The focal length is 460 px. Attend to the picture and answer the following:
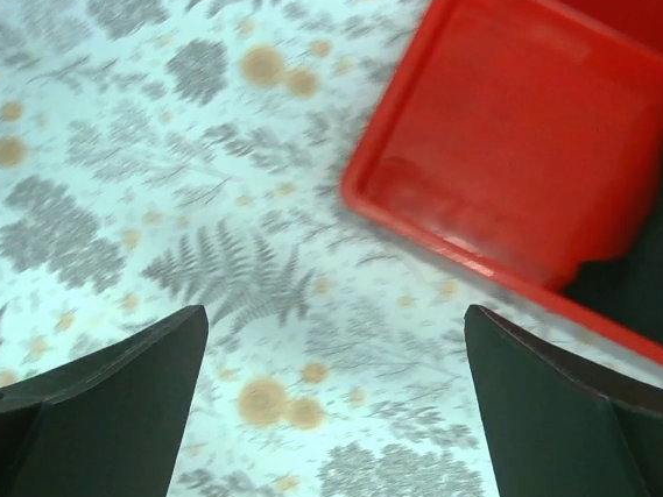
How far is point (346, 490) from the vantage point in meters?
0.419

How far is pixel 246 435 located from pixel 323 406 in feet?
0.250

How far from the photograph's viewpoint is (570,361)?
0.096m

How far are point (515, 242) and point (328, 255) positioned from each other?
176mm

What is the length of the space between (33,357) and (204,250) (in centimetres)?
18.7

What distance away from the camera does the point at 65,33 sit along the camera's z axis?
17.19 inches

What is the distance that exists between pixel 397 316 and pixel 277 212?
0.148m

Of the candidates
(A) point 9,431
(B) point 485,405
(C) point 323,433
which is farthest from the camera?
(C) point 323,433

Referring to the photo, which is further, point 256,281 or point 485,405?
point 256,281

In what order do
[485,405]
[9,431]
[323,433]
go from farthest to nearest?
1. [323,433]
2. [485,405]
3. [9,431]

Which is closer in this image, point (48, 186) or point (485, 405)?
point (485, 405)

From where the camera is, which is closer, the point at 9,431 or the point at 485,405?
the point at 9,431

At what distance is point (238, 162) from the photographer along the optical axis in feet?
1.417

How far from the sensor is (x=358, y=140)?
43.3 cm

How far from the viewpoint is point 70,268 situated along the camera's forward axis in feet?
1.401

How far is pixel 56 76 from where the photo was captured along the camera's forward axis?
17.12 inches

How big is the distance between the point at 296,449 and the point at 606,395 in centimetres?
38.9

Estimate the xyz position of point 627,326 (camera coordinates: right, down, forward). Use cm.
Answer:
(25.3, 6.7, 38.2)

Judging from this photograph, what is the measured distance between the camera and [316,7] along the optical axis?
43.9 cm

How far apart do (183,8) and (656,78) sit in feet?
1.494

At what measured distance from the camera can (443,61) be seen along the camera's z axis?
0.432 metres

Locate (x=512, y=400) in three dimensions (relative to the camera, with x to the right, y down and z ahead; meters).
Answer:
(0.043, 0.037, 0.108)

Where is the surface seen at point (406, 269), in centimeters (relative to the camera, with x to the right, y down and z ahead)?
(7.0, 2.0, 42.8)
